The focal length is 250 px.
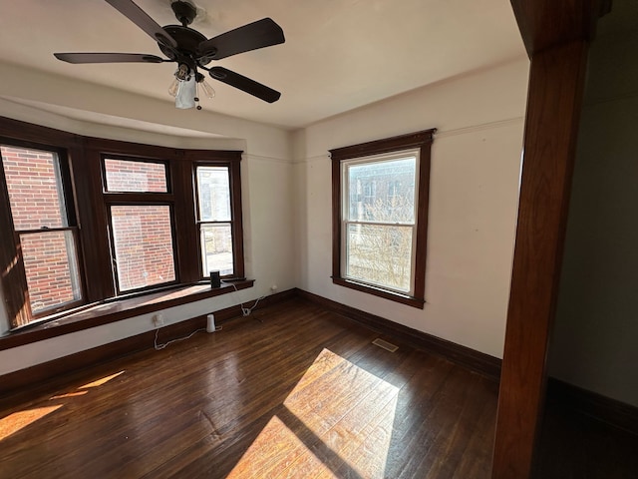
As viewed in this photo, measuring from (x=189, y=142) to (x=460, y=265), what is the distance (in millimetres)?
3335

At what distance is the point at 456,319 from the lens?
7.77 ft

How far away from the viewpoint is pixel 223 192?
11.0 feet

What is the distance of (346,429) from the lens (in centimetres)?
169

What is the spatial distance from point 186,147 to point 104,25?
67.5 inches

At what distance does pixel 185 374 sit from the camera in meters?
2.24

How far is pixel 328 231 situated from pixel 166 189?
6.83ft

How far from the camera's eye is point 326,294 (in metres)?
3.57

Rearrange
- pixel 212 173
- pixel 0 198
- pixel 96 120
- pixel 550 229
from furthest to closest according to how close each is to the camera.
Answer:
pixel 212 173, pixel 96 120, pixel 0 198, pixel 550 229

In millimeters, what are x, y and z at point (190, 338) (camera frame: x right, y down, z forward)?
(-1458, 1129, 2854)

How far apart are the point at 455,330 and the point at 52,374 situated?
362 cm

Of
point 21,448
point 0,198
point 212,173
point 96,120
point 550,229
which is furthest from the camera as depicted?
point 212,173

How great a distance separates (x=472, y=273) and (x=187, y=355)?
9.30 ft

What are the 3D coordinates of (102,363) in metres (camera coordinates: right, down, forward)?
(-2.07, 1.18, 2.39)

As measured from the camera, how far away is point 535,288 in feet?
3.36

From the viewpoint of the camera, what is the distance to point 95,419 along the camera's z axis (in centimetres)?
178

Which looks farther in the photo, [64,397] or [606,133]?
[64,397]

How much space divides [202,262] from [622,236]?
3.94 m

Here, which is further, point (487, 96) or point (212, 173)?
point (212, 173)

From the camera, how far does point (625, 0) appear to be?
1.35 m

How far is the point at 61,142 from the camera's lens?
230cm

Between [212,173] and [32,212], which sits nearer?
[32,212]

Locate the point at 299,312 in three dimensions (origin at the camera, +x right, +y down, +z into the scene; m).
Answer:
(-0.27, 1.01, 3.47)
